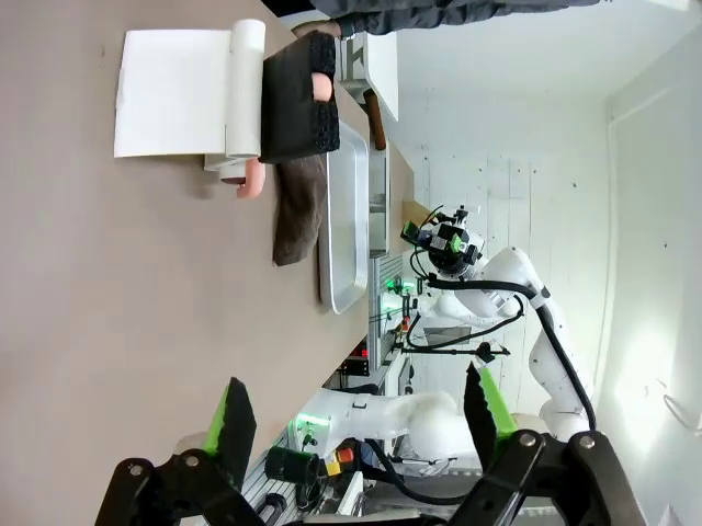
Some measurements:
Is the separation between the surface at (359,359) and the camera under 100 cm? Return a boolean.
false

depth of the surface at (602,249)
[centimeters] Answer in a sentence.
I'd estimate 342 cm.

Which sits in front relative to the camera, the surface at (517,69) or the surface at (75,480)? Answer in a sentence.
The surface at (75,480) is closer.

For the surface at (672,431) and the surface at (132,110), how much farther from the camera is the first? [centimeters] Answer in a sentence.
I'd say 168 cm.

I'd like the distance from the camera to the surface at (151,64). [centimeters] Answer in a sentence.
I'd estimate 24 cm.

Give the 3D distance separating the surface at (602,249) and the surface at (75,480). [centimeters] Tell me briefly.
Around 417 cm.

